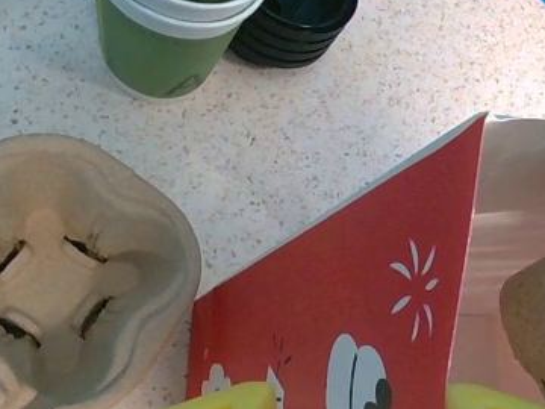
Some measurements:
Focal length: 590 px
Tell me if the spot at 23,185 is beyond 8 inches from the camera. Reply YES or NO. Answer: YES
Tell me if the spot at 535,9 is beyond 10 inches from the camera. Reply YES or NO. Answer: YES
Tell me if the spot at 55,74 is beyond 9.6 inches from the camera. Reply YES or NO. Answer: YES
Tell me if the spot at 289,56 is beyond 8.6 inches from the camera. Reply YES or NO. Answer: YES
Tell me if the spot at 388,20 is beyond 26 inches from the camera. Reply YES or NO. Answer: NO
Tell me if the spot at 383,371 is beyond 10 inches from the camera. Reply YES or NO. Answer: NO
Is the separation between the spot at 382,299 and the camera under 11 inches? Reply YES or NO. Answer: YES
